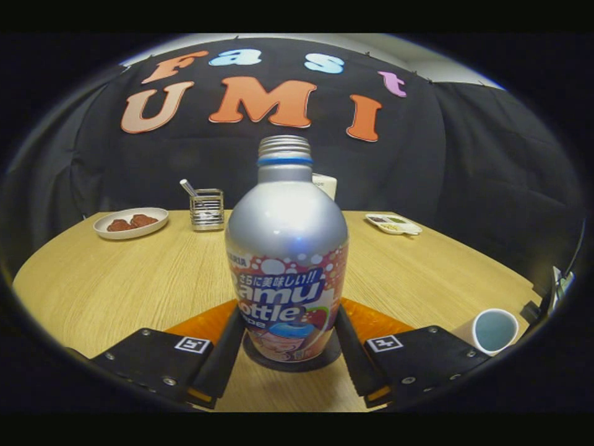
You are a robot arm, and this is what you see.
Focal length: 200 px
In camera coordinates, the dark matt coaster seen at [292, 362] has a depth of 0.117 m.
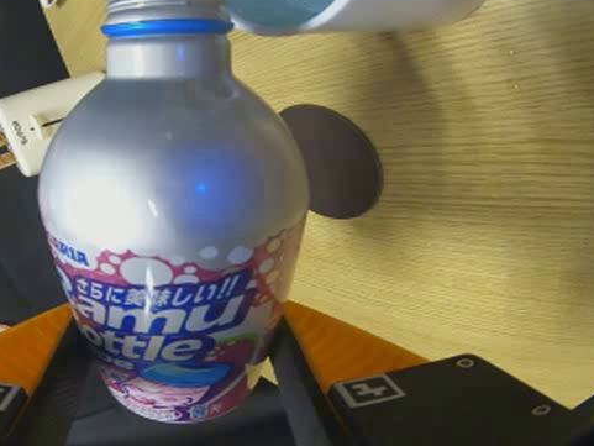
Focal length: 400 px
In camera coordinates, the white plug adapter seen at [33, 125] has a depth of 0.301 m.
